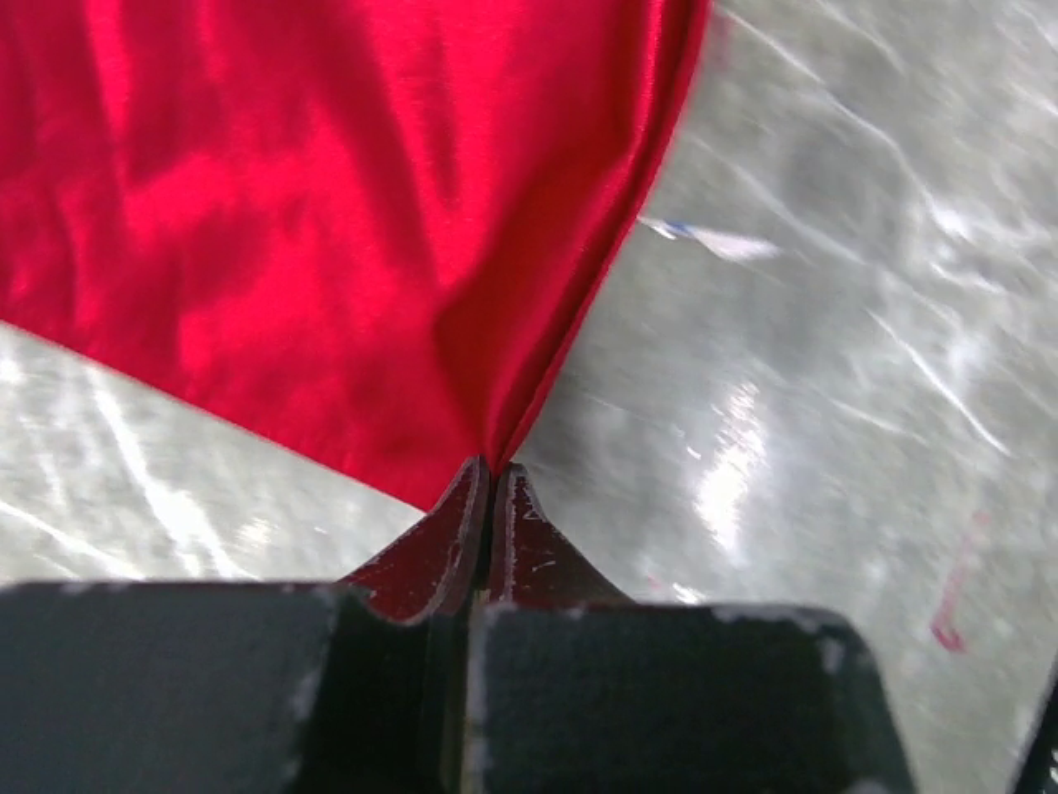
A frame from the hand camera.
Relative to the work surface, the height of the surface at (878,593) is 0 millimetres.
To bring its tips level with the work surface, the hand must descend 37 millimetres.
